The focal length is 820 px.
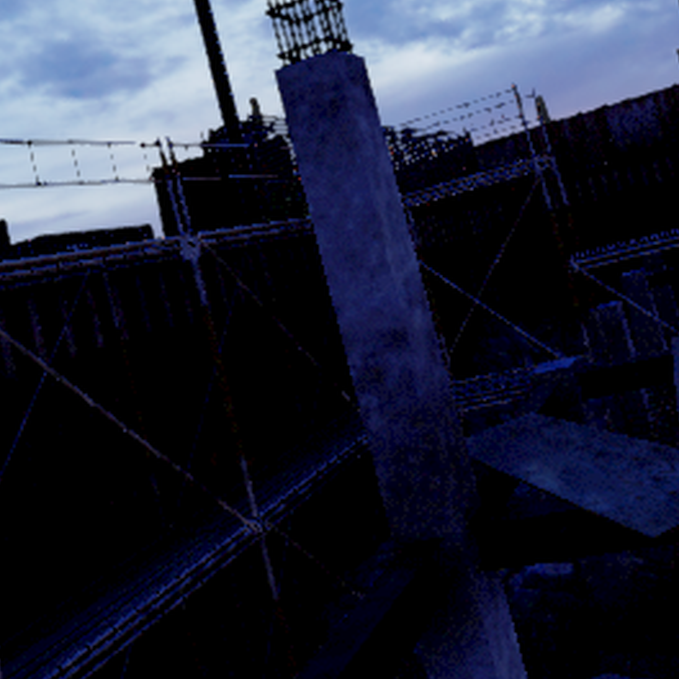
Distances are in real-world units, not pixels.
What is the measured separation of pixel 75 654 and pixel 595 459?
5400mm

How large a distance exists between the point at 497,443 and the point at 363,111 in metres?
4.13

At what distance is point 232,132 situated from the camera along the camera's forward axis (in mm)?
18574

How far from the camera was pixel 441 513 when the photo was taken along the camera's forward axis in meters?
7.18

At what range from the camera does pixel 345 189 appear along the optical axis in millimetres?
6972

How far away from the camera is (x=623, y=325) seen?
1595 centimetres

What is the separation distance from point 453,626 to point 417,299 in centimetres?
266

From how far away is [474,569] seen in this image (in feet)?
23.8

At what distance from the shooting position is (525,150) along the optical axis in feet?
107

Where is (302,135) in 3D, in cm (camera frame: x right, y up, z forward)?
(-30, 179, 706)

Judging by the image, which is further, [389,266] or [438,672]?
[438,672]

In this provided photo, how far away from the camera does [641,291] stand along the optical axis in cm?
2028

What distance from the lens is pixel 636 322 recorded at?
20506 mm

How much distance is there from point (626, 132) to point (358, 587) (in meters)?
19.9

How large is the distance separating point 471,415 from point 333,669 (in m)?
17.6

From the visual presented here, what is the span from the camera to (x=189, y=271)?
1447 centimetres

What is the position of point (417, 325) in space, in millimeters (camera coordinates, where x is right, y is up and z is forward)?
(715, 160, 7197)

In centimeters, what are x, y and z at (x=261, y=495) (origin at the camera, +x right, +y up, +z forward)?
(-102, -216, 1349)

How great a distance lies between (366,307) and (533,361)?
19.7 metres
